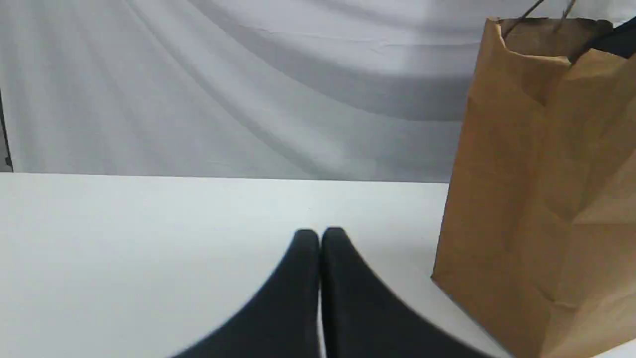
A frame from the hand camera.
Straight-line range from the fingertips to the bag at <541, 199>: 260mm.
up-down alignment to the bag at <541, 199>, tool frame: 73mm down.
